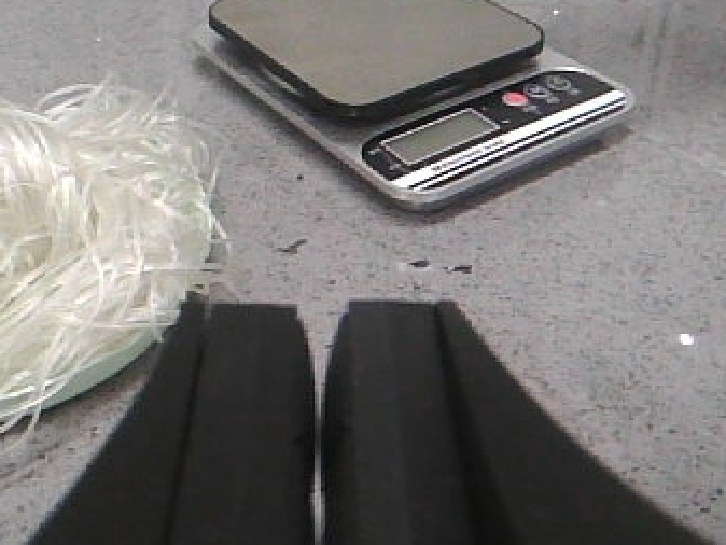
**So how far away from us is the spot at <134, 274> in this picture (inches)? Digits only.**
14.2

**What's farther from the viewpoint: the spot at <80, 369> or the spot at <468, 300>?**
spot at <468, 300>

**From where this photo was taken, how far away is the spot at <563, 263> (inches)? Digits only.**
17.3

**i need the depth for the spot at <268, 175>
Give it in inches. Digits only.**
19.4

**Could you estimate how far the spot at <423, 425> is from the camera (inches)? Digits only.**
3.8

